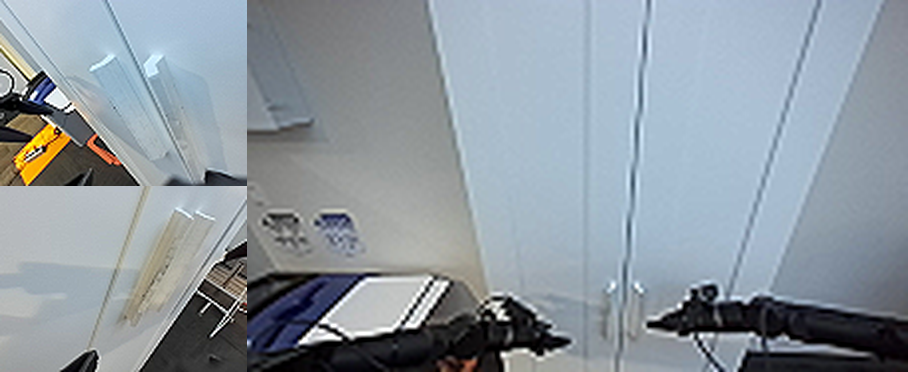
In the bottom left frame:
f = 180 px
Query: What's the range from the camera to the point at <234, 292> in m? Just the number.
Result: 2.12
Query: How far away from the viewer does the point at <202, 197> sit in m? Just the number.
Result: 0.28
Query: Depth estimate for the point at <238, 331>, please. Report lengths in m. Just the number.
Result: 1.99
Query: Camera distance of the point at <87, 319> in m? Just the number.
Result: 0.28
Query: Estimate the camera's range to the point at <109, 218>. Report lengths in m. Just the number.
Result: 0.18
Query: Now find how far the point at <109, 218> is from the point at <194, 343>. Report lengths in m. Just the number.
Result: 1.75
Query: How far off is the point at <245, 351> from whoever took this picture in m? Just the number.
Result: 1.76
